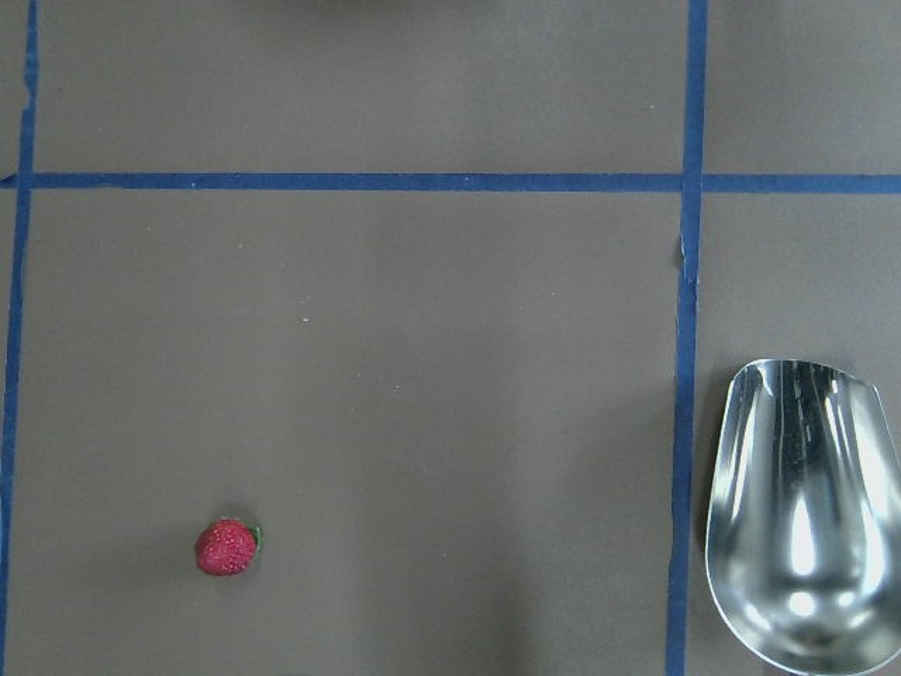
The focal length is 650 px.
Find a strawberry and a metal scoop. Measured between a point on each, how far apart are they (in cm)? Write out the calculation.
Strawberry: at (227, 548), depth ≈ 35.4 cm
Metal scoop: at (803, 556), depth ≈ 32.2 cm
Offset in the image plane ≈ 29.6 cm
Depth offset = 35.4 − 32.2 = 3.2 cm
Straight-line distance = √(offset in the image plane² + depth offset²) = √(29.6² + 3.2²) = 29.8 cm
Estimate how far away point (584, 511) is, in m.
0.355
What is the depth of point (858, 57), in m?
0.343
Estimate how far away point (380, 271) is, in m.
0.373
